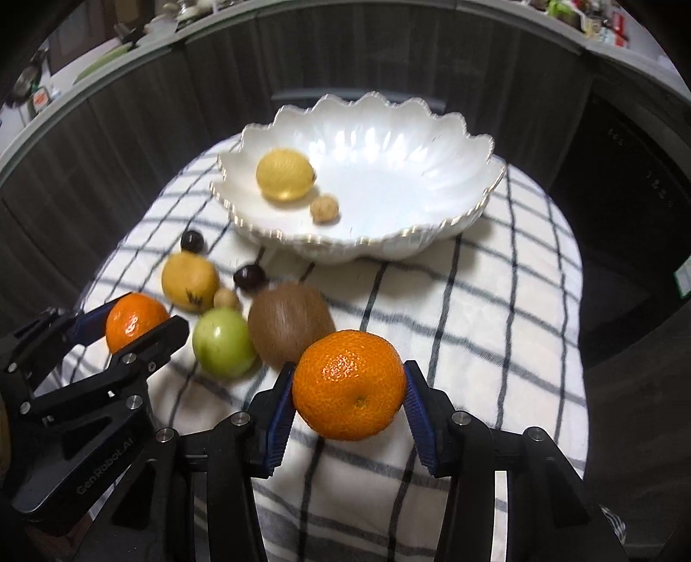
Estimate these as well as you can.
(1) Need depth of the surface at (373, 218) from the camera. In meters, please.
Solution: about 0.250 m
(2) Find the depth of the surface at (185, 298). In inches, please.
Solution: about 7.4 in
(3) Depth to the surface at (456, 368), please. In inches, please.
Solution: about 7.0 in
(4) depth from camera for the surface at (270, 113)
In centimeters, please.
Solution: about 78.9 cm
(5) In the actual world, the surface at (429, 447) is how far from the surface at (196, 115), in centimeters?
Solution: about 129.6 cm
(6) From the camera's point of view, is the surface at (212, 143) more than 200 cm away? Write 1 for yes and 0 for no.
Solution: 0
